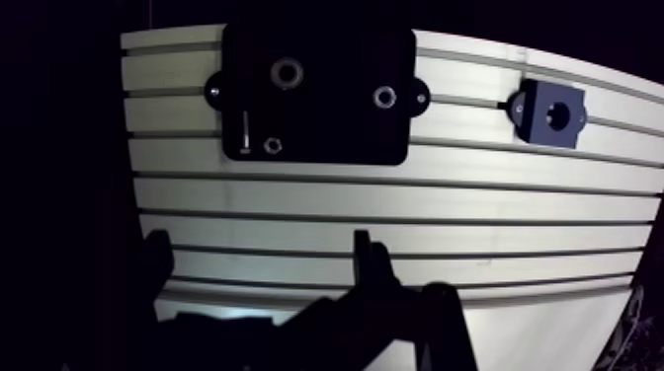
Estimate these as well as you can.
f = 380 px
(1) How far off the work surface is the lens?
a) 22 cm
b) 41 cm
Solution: b
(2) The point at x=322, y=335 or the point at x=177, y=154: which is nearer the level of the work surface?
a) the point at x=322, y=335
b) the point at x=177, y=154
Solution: b
